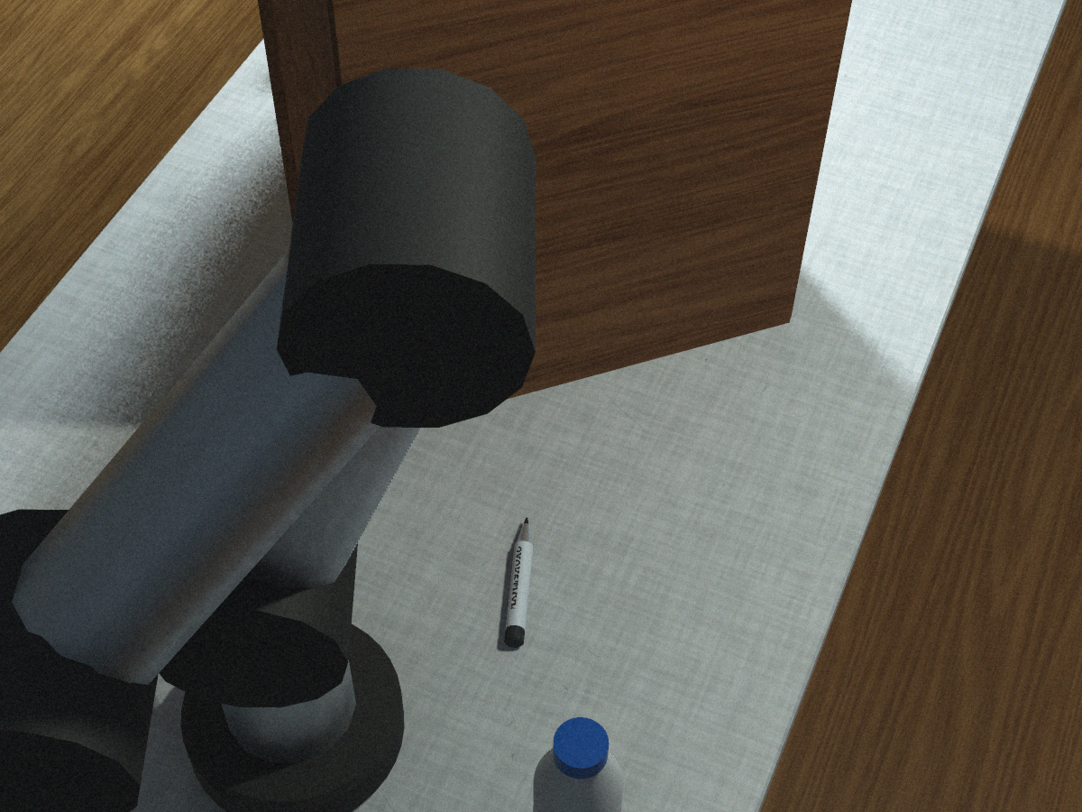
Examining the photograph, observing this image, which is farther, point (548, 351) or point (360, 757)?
point (548, 351)

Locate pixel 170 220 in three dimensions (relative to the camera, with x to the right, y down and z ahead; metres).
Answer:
(-0.302, -0.151, 1.344)

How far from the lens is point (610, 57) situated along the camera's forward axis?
3.298 feet

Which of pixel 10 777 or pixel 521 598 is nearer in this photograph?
pixel 10 777

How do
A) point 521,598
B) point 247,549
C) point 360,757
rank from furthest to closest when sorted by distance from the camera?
point 521,598
point 360,757
point 247,549

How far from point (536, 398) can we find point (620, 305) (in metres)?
0.099

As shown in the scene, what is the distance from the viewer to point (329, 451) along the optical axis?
27.93 inches

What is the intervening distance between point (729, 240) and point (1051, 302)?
1065 millimetres

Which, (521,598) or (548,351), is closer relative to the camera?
(521,598)

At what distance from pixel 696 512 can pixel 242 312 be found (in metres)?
0.532

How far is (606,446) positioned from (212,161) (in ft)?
1.442

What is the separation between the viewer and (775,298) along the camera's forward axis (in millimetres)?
1251

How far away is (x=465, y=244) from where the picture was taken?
2.135 ft

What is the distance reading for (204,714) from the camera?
1.030m

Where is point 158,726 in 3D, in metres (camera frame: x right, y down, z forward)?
(-0.247, 0.207, 1.063)

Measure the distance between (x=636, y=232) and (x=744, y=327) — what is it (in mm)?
167

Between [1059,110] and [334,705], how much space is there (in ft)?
5.594

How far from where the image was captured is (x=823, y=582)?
3.723 feet

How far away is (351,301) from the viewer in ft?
2.139

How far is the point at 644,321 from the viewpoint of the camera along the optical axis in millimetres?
1217

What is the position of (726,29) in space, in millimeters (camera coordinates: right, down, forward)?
(115, -233, 1020)

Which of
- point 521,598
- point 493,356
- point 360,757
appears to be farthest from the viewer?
point 521,598

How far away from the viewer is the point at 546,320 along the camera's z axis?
3.863 feet
